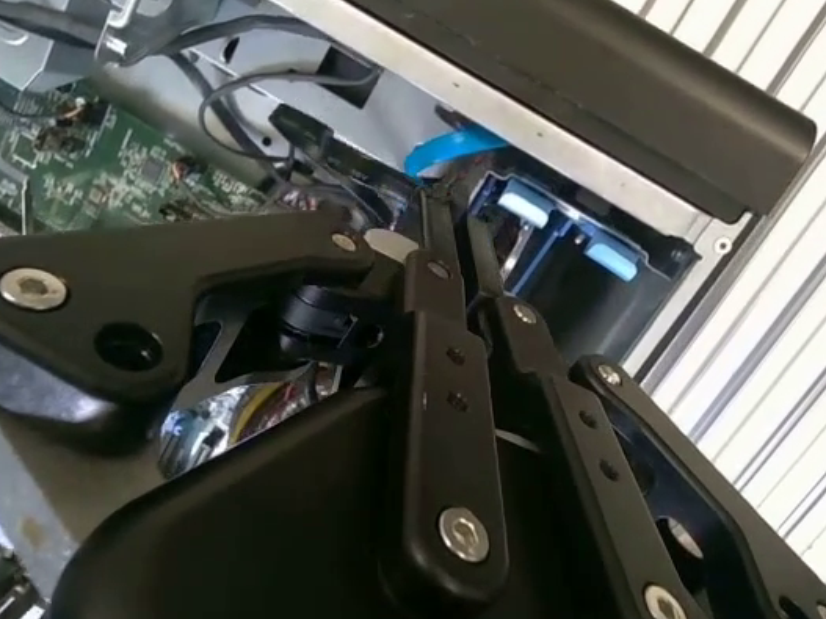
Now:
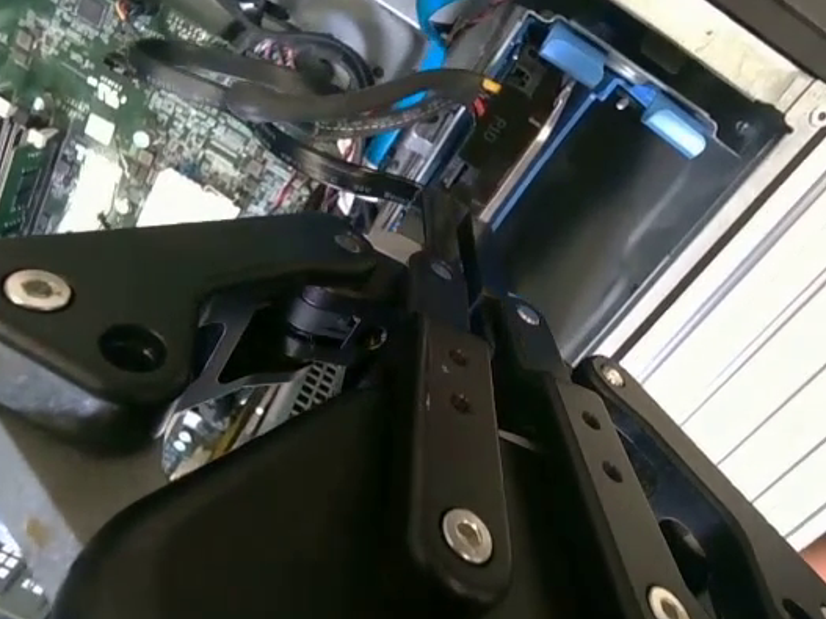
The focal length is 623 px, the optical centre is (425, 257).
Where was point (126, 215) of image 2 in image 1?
hidden
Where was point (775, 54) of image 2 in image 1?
[677, 199]
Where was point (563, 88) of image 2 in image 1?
[522, 227]
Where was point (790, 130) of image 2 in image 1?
[700, 257]
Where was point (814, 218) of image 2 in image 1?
[792, 337]
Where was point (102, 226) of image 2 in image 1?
hidden
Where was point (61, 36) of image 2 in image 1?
[126, 192]
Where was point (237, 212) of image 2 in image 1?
hidden
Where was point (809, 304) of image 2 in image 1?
[802, 420]
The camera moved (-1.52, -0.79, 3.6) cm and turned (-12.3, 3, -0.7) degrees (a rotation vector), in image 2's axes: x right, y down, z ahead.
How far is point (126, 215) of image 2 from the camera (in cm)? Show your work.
Match in image 1: hidden, so can't triangulate
Estimated depth ~ 33.8 cm
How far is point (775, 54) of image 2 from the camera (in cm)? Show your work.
Match in image 1: (677, 199)
Lens distortion: small
Corrected for the turn = (677, 199) rotated by (12.3, -3, 0.7) degrees = (651, 65)
Disparity in x = 651 - 775 = -124 px
Pixels from centre = 651 - 425 = 226 px
Depth = (focal length * move right - pixels from centre * move ahead) / disparity = (623 * (-1.52) - 226 * 3.6) / (-124) = (-946.96 - 813.6) / (-124) = -1760.56 / (-124) = 14.2 cm
